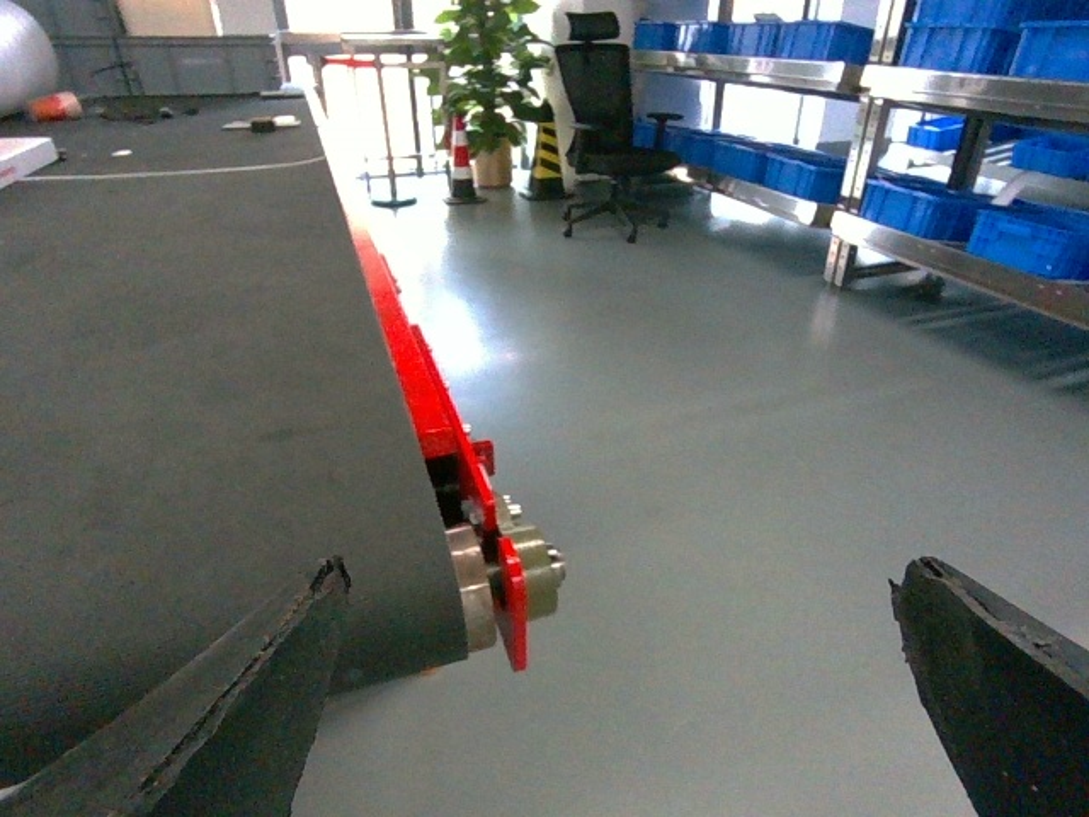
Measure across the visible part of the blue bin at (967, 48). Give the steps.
Real size ≈ 38.0 cm
Opposite edges: (903, 44), (1013, 52)
Apparent size = √((1013 − 903)² + (52 − 44)²) = 110 px
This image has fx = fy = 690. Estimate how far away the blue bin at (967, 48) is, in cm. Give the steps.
Depth = focal length × real size ÷ apparent size = 690 × 38.0 ÷ 110 = 238.4 cm
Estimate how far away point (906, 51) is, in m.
2.496
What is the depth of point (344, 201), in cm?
120.5
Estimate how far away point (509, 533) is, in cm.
47.0
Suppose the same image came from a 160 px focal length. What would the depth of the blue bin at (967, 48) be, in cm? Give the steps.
Depth = focal length × real size ÷ apparent size = 160 × 38.0 ÷ 110 = 55.3 cm
